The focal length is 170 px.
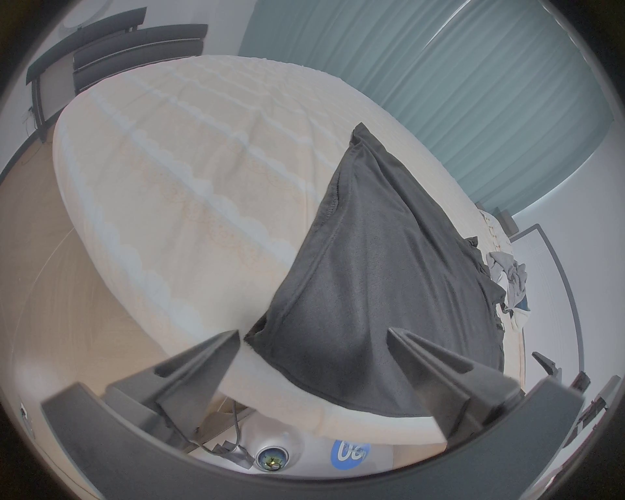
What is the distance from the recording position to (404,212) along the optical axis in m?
0.235

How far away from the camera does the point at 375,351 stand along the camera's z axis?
0.119m

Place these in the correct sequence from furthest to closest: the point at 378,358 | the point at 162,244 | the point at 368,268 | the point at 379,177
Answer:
the point at 379,177 > the point at 368,268 > the point at 378,358 > the point at 162,244

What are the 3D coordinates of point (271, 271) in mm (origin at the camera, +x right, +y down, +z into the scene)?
(-29, 15, 119)

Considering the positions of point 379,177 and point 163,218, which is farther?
point 379,177

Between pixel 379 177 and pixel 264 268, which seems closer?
pixel 264 268

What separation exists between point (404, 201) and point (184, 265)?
0.298 m

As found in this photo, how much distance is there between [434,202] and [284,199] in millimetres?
356

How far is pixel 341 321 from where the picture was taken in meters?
0.118

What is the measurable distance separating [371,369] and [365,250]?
0.105 metres

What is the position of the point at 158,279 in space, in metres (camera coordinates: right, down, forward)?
(-0.097, 0.018, 0.083)

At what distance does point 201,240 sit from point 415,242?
0.245 meters

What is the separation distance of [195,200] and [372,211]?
0.186 meters

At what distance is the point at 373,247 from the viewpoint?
0.171 meters

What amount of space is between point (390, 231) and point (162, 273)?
0.741 ft

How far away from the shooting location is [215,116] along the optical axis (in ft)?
0.521

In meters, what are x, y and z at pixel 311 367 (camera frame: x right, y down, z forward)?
(0.000, 0.077, 0.098)

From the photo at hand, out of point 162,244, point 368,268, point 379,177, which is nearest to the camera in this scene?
point 162,244

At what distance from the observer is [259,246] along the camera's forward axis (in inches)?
4.83

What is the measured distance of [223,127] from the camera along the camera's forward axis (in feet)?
0.510

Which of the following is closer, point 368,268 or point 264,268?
point 264,268

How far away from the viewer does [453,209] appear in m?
0.460

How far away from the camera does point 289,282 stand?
0.118 m
